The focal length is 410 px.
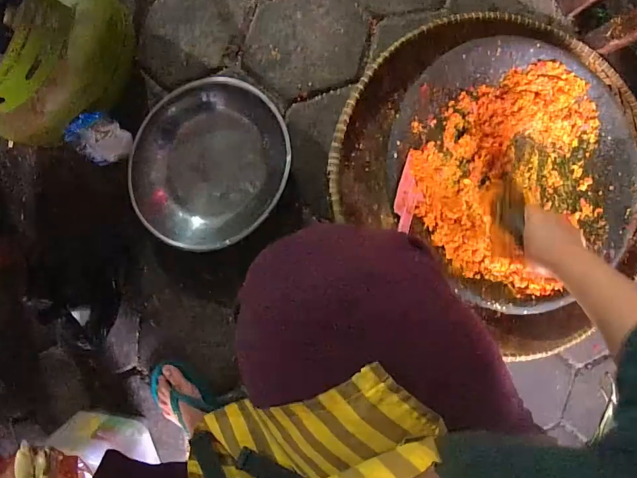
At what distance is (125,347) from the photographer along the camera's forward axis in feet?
2.13

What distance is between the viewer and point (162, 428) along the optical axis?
0.64 m

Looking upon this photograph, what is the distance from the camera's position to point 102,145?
561 millimetres

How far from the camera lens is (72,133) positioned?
50.5cm

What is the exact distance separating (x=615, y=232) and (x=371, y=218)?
0.39 meters

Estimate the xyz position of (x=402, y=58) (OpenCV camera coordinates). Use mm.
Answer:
(113, -280, 571)

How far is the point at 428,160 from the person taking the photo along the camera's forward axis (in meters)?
0.54

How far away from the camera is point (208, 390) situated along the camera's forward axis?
24.03 inches

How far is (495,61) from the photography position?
50.3 centimetres

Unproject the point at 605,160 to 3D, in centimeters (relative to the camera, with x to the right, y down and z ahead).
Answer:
(43.8, -14.2, 51.5)

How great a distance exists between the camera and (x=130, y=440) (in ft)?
1.79

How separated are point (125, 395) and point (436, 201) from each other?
2.086 ft

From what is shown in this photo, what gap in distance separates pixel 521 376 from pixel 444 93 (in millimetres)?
487

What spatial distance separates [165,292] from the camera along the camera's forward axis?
0.62 metres

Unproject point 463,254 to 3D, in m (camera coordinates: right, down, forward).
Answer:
(0.194, 0.020, 0.524)
